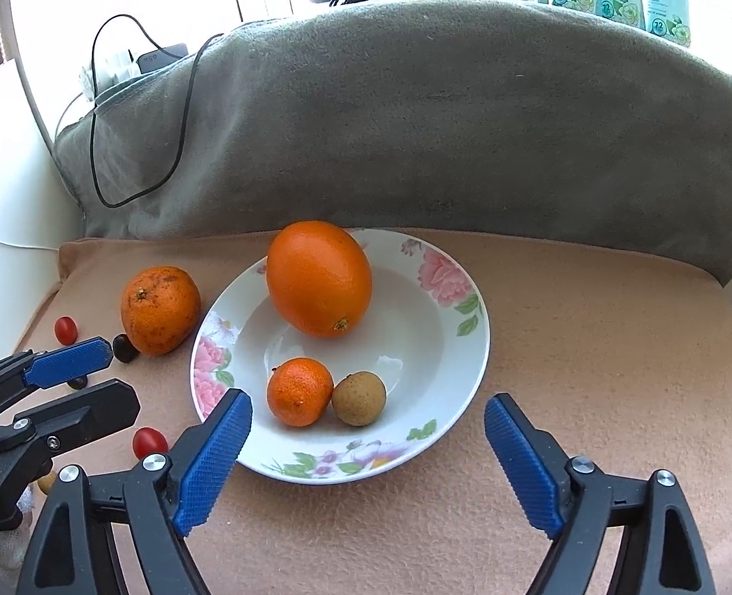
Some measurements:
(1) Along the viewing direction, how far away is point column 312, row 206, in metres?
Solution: 0.256
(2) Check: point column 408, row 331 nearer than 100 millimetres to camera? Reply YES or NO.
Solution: NO
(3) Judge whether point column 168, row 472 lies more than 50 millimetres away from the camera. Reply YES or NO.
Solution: YES
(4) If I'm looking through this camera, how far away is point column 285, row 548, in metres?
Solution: 0.128
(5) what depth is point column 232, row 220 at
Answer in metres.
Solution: 0.277
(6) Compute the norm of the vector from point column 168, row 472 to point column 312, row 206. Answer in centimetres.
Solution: 22.5
